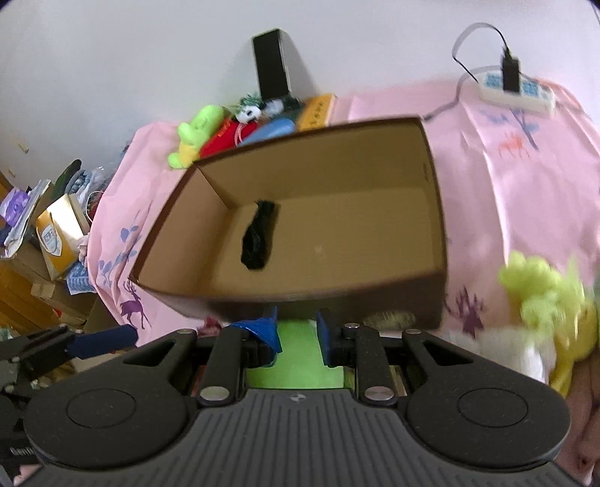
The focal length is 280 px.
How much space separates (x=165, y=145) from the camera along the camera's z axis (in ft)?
2.263

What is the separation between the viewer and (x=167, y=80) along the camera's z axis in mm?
604

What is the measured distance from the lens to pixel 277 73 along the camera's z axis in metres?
0.505

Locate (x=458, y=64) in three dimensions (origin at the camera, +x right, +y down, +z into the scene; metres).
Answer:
(0.338, -0.385, 0.432)

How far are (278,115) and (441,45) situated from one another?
1.315ft

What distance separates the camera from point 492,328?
210 millimetres

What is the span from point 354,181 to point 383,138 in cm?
7.9

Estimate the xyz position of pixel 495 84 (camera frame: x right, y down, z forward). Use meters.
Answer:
(0.380, -0.314, 0.376)

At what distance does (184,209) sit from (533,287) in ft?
1.367

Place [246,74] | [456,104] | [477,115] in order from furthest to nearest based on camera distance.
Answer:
1. [246,74]
2. [456,104]
3. [477,115]

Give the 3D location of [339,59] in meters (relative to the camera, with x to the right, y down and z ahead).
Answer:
(0.084, -0.403, 0.506)

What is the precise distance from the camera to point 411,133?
28.1cm

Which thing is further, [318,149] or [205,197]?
[205,197]

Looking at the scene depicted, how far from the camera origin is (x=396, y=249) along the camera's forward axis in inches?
12.02

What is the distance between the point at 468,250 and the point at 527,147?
0.235m

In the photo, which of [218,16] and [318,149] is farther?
[218,16]

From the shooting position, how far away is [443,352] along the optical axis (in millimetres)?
74

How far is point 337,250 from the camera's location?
0.333 m

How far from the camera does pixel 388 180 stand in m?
0.350

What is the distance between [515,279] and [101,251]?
804 millimetres

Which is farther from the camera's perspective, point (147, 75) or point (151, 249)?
point (147, 75)

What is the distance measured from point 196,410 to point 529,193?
0.401m

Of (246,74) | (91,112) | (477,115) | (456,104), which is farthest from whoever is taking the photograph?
(91,112)
